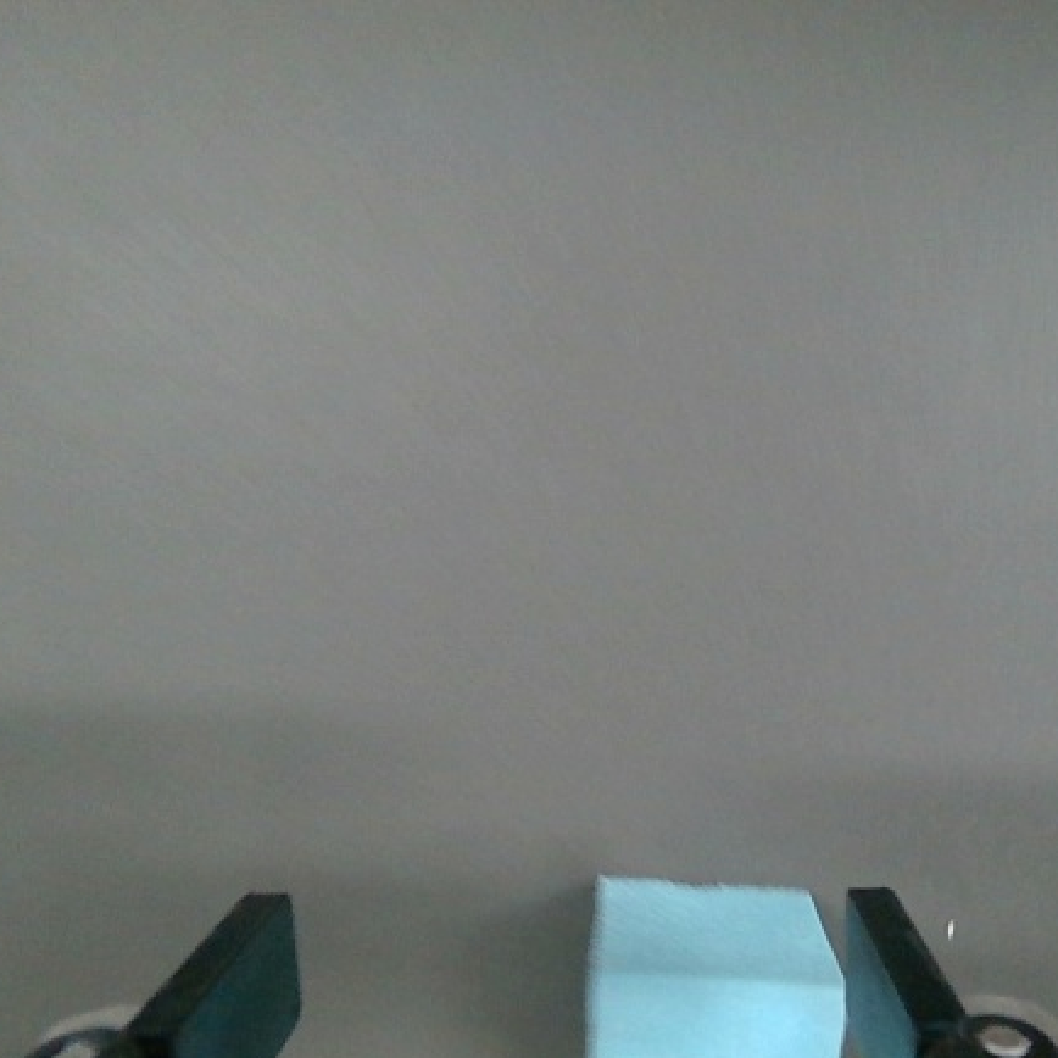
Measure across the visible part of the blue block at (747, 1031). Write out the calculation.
True size ≈ 6.1 cm
Edge pixels: (586, 1022), (842, 1037)
Size in pixels = sqrt((842 - 586)^2 + (1037 - 1022)^2) = 256 px
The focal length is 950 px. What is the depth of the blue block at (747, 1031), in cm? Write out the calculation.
Depth = focal length * true size / size in pixels = 950 * 6.1 / 256 = 22.6 cm
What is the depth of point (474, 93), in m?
0.26
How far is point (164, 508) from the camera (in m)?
0.27
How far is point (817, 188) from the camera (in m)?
0.26
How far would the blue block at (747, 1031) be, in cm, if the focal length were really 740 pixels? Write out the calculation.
Depth = focal length * true size / size in pixels = 740 * 6.1 / 256 = 17.6 cm
